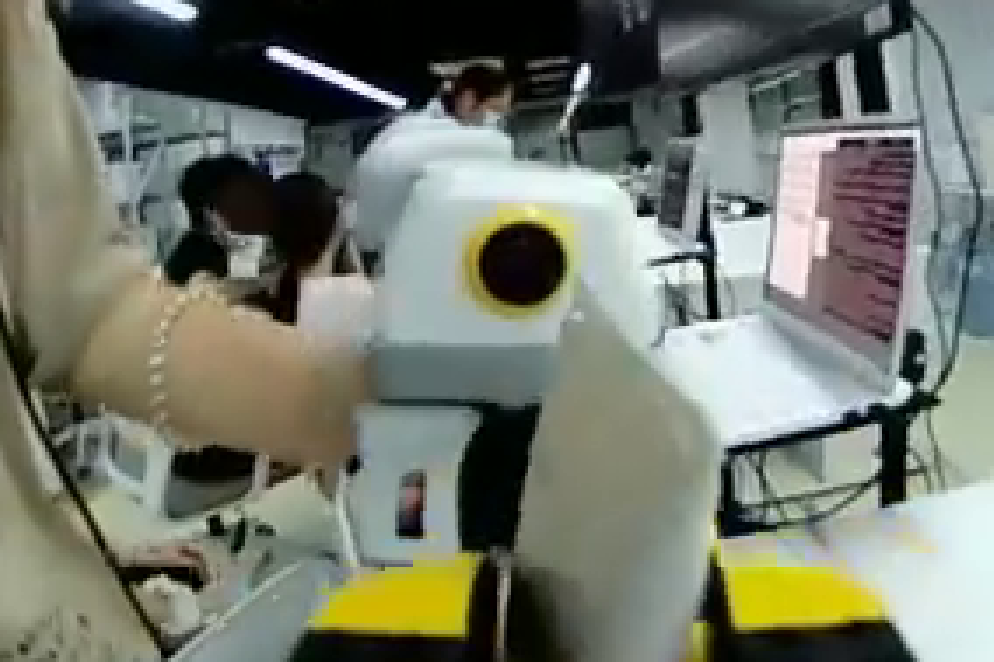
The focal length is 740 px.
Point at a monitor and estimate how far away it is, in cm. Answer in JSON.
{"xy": [838, 264], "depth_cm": 71.1}
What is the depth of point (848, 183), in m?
0.70
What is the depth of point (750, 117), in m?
5.03
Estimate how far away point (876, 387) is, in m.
0.60
